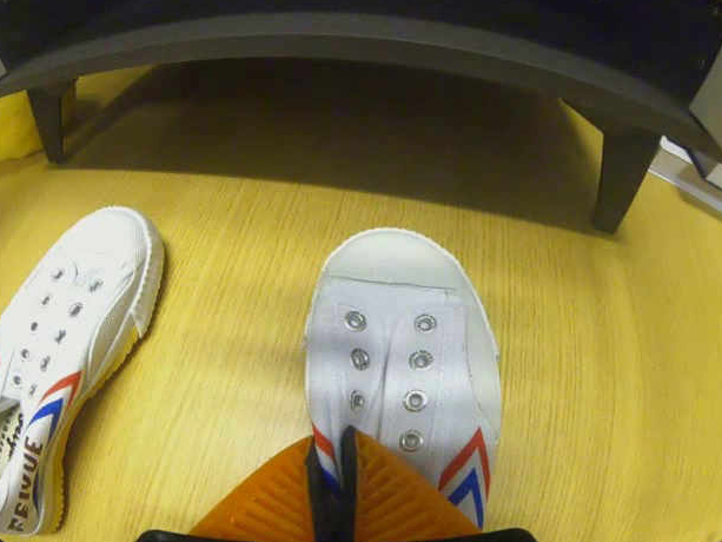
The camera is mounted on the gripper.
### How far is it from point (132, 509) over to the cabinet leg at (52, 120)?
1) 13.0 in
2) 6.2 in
1)

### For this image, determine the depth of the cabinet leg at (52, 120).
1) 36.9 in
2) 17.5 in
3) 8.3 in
3)

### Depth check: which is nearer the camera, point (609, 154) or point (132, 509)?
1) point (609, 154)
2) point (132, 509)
2)

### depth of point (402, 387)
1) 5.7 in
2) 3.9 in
1)

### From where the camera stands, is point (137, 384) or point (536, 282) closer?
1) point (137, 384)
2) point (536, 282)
1)

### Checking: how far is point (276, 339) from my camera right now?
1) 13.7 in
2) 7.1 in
2)

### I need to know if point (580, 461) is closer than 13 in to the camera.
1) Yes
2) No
1)

